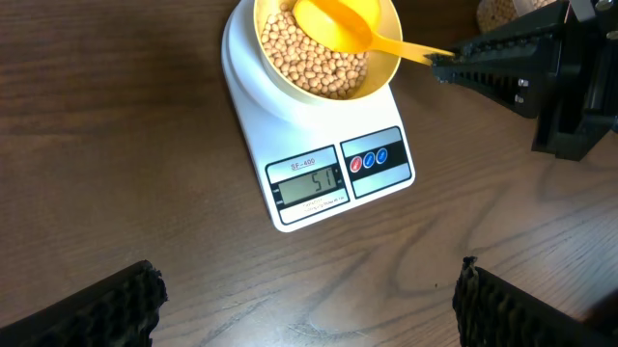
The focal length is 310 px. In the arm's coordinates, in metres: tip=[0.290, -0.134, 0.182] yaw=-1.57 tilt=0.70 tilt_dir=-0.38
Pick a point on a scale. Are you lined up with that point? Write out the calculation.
Scale: pixel (329, 149)
Spot straight below the gripper: (245, 250)
Offset right in the picture ≈ 0.068 m
Offset up in the picture ≈ 0.090 m
Picture right, in the arm's axes = (cos(yaw), sin(yaw)) = (cos(-1.57), sin(-1.57)) = (0.001, -1.000)
Picture up, in the arm's axes = (-sin(yaw), cos(yaw)) = (1.000, 0.001)
Move = offset right × picture right + offset up × picture up = 0.068 × (0.001, -1.000) + 0.090 × (1.000, 0.001) = (0.090, -0.068) m
Goal = tip + move = (0.290, -0.134) + (0.090, -0.068) = (0.380, -0.202) m
Length of the move = √(0.090² + (-0.068)²) = 0.113 m
Lined up (within 0.02 m)? 0.113 ≥ 0.02, so no
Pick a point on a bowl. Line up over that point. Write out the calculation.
Bowl: pixel (382, 62)
Spot straight below the gripper: (245, 250)
Offset right in the picture ≈ 0.098 m
Offset up in the picture ≈ 0.157 m
Picture right, in the arm's axes = (cos(yaw), sin(yaw)) = (cos(-1.57), sin(-1.57)) = (0.001, -1.000)
Picture up, in the arm's axes = (-sin(yaw), cos(yaw)) = (1.000, 0.001)
Move = offset right × picture right + offset up × picture up = 0.098 × (0.001, -1.000) + 0.157 × (1.000, 0.001) = (0.157, -0.098) m
Goal = tip + move = (0.290, -0.134) + (0.157, -0.098) = (0.447, -0.232) m
Length of the move = √(0.157² + (-0.098)²) = 0.185 m
Lined up to begin with (within 0.02 m)? 0.185 ≥ 0.02, so no
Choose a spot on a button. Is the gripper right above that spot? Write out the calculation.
Button: pixel (382, 153)
Spot straight below the gripper: (245, 250)
Offset right in the picture ≈ 0.124 m
Offset up in the picture ≈ 0.092 m
Picture right, in the arm's axes = (cos(yaw), sin(yaw)) = (cos(-1.57), sin(-1.57)) = (0.001, -1.000)
Picture up, in the arm's axes = (-sin(yaw), cos(yaw)) = (1.000, 0.001)
Move = offset right × picture right + offset up × picture up = 0.124 × (0.001, -1.000) + 0.092 × (1.000, 0.001) = (0.092, -0.124) m
Goal = tip + move = (0.290, -0.134) + (0.092, -0.124) = (0.382, -0.258) m
Length of the move = √(0.092² + (-0.124)²) = 0.154 m
Lined up (within 0.02 m)? 0.154 ≥ 0.02, so no
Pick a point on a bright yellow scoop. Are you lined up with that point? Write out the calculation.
Bright yellow scoop: pixel (342, 29)
Spot straight below the gripper: (245, 250)
Offset right in the picture ≈ 0.060 m
Offset up in the picture ≈ 0.177 m
Picture right, in the arm's axes = (cos(yaw), sin(yaw)) = (cos(-1.57), sin(-1.57)) = (0.001, -1.000)
Picture up, in the arm's axes = (-sin(yaw), cos(yaw)) = (1.000, 0.001)
Move = offset right × picture right + offset up × picture up = 0.060 × (0.001, -1.000) + 0.177 × (1.000, 0.001) = (0.177, -0.060) m
Goal = tip + move = (0.290, -0.134) + (0.177, -0.060) = (0.467, -0.194) m
Length of the move = √(0.177² + (-0.060)²) = 0.187 m
Lined up (within 0.02 m)? 0.187 ≥ 0.02, so no
